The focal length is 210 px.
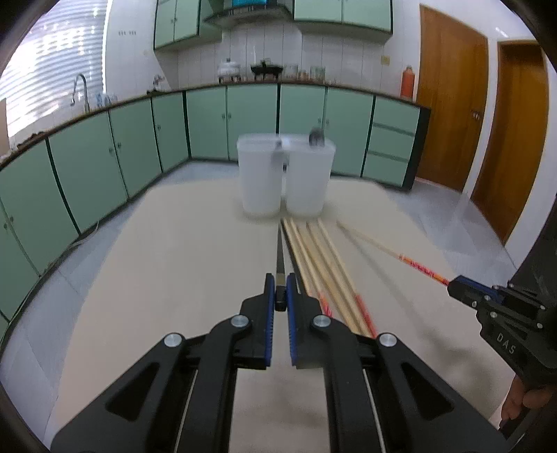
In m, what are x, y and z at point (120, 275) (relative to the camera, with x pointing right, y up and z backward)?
(-0.233, -0.069, -0.245)

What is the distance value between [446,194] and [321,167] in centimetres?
224.4

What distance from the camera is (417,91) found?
1446mm

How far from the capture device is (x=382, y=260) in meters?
0.292

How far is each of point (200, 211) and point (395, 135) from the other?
1.588m

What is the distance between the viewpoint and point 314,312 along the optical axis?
3.20 inches

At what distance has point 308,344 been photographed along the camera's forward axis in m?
0.065

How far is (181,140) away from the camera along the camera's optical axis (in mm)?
1801

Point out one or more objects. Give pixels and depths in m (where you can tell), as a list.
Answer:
- black chopstick [279, 258]
- desk [173, 272]: 0.262 m

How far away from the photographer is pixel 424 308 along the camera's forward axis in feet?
0.720

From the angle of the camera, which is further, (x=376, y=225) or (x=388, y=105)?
(x=388, y=105)

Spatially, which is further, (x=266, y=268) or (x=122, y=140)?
(x=122, y=140)

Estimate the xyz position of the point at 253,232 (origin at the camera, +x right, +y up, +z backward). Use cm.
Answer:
(-4.0, -0.6, -33.7)

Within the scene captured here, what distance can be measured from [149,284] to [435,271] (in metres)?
0.421

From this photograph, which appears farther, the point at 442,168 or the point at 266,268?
the point at 442,168

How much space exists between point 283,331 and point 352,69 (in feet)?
7.310

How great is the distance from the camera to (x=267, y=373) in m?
0.169

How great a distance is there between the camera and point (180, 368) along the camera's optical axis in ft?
0.168
